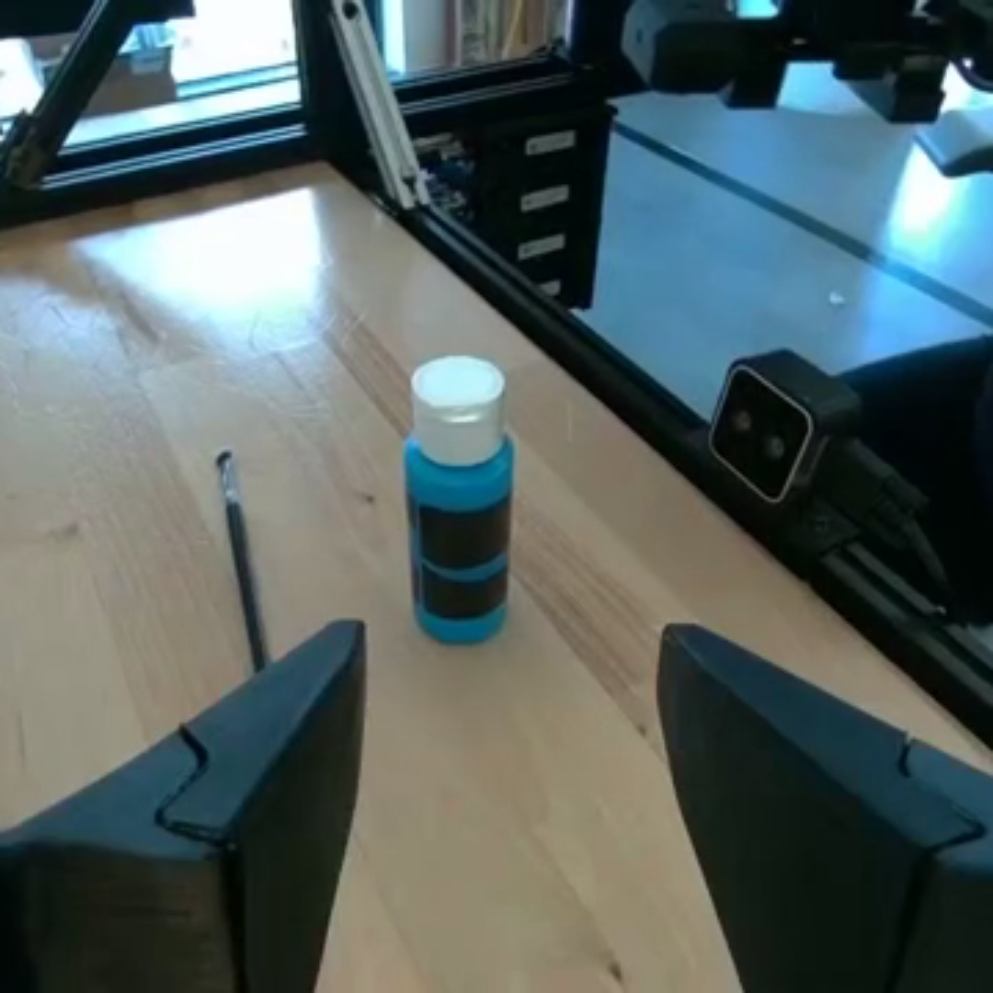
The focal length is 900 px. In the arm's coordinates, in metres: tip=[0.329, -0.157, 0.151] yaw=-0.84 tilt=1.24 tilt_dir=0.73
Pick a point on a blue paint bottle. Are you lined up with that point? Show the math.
Blue paint bottle: at (459, 445)
Spot straight below the gripper: below the image
Gap right in the image: about -0.002 m
Gap up in the image: about 0.137 m
Image right, in the arm's axes = (cos(yaw), sin(yaw)) = (cos(-0.84), sin(-0.84)) = (0.667, -0.745)
Image up, in the arm's axes = (-sin(yaw), cos(yaw)) = (0.745, 0.667)
Move = gap right * image right + gap up * image up = -0.002 * (0.667, -0.745) + 0.137 * (0.745, 0.667) = (0.101, 0.093) m
New position = tip + move = (0.329, -0.157) + (0.101, 0.093) = (0.430, -0.064) m
Length of the move = sqrt(0.101^2 + 0.093^2) = 0.137 m
Lined up (within 0.02 m)? 0.137 >= 0.02, so no
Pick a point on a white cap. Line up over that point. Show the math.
White cap: at (459, 384)
Spot straight below the gripper: below the image
Gap right in the image: about -0.002 m
Gap up in the image: about 0.148 m
Image right, in the arm's axes = (cos(yaw), sin(yaw)) = (cos(-0.84), sin(-0.84)) = (0.667, -0.745)
Image up, in the arm's axes = (-sin(yaw), cos(yaw)) = (0.745, 0.667)
Move = gap right * image right + gap up * image up = -0.002 * (0.667, -0.745) + 0.148 * (0.745, 0.667) = (0.109, 0.100) m
New position = tip + move = (0.329, -0.157) + (0.109, 0.100) = (0.438, -0.057) m
Length of the move = sqrt(0.109^2 + 0.100^2) = 0.148 m
Lined up before moving (within 0.02 m)? 0.148 >= 0.02, so no
